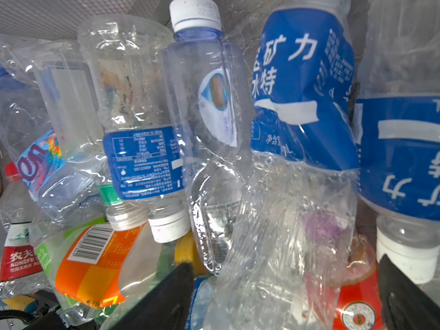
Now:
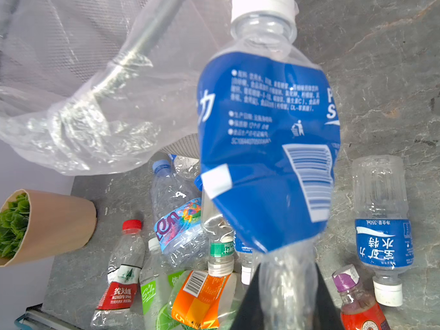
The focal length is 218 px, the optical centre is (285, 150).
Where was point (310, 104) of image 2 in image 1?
moved
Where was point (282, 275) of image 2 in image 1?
moved
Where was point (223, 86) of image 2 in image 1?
moved
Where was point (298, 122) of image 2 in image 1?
moved
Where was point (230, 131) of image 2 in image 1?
moved
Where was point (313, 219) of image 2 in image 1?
moved
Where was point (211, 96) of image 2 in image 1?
moved
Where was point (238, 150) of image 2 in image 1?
moved
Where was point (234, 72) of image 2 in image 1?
moved
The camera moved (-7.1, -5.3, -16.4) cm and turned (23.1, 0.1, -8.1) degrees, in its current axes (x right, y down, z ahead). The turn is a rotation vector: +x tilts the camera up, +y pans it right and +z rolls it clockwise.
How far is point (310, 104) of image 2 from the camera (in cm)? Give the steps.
In image 1: it moved, so can't triangulate
Depth by eye ~ 8.8 cm
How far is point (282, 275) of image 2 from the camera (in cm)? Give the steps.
In image 1: it moved, so can't triangulate
Depth by eye ~ 7.2 cm
